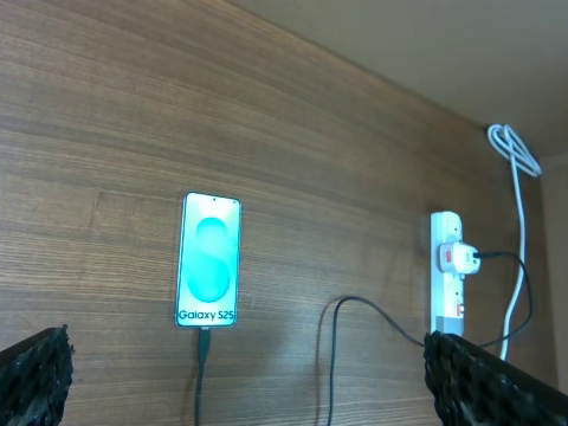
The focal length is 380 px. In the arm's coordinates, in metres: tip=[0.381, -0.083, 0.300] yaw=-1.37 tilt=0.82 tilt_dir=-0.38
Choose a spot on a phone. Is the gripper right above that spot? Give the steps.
Phone: pixel (212, 212)
Going straight down, the gripper lands at: (86, 304)
Error right in the picture: about 0.124 m
Error up in the picture: about 0.102 m
Picture right, in the arm's axes = (cos(yaw), sin(yaw)) = (cos(-1.37), sin(-1.37)) = (0.199, -0.980)
Picture up, in the arm's axes = (-sin(yaw), cos(yaw)) = (0.980, 0.199)
Move = error right * picture right + error up * picture up = 0.124 * (0.199, -0.980) + 0.102 * (0.980, 0.199) = (0.125, -0.101) m
Target = tip + move = (0.381, -0.083) + (0.125, -0.101) = (0.506, -0.184) m
Distance to move = sqrt(0.125^2 + (-0.101)^2) = 0.161 m
Lined up (within 0.02 m)? 0.161 >= 0.02, so no
